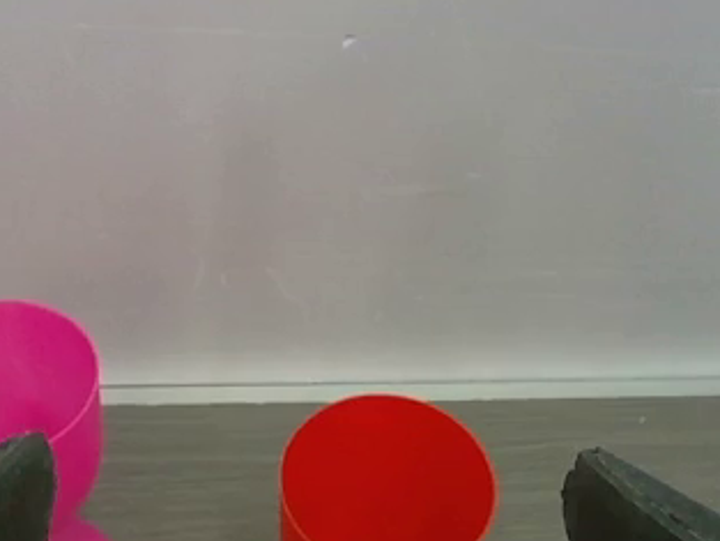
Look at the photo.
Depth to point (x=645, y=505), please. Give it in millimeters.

115 mm.

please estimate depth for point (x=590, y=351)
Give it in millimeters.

617 mm.

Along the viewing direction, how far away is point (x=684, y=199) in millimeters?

538 mm.

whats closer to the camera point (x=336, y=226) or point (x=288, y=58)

Point (x=288, y=58).

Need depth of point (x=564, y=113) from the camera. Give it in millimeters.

486 mm.

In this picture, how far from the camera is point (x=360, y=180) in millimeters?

495 mm.

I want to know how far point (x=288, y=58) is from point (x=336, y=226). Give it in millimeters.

107 mm.

